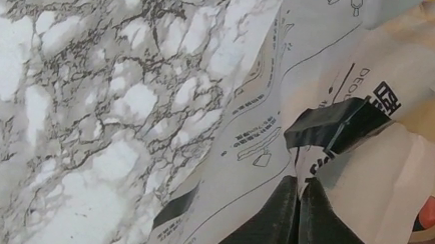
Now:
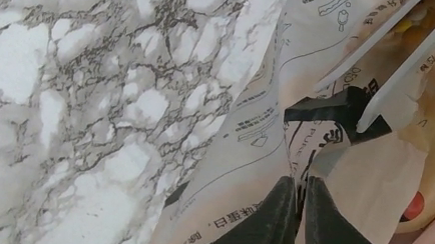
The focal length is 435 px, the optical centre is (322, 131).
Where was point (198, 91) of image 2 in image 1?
[188, 85]
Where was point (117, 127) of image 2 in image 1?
[105, 123]
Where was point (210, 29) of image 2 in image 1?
[199, 20]
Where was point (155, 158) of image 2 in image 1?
[144, 156]
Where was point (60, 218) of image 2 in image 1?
[48, 218]
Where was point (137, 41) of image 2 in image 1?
[124, 33]
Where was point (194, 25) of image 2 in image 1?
[183, 15]
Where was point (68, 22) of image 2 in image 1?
[52, 14]
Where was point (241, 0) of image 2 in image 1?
out of view
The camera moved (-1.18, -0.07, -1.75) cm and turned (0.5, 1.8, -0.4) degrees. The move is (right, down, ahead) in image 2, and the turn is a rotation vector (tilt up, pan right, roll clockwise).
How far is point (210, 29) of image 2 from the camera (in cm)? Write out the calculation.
Match in image 1: (199, 20)
Lens distortion: small
With the camera's turn undone = (199, 20) rotated by (-0.5, -1.8, 0.4) degrees = (185, 22)
Disparity in x = 185 - 210 = -25 px
Pixels from centre = 185 - 322 = -137 px
Depth = (focal length * move right - pixels from centre * move ahead) / disparity = (435 * (-1.18) - (-137) * (-1.75)) / (-25) = (-513.3 - 239.75) / (-25) = -753.05 / (-25) = 30.1 cm
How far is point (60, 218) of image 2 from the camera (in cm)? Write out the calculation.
Match in image 1: (48, 218)
Lens distortion: small
With the camera's turn undone = (48, 218) rotated by (-0.5, -1.8, 0.4) degrees = (27, 222)
Disparity in x = 27 - 60 = -33 px
Pixels from centre = 27 - 322 = -295 px
Depth = (focal length * move right - pixels from centre * move ahead) / disparity = (435 * (-1.18) - (-295) * (-1.75)) / (-33) = (-513.3 - 516.25) / (-33) = -1029.55 / (-33) = 31.2 cm
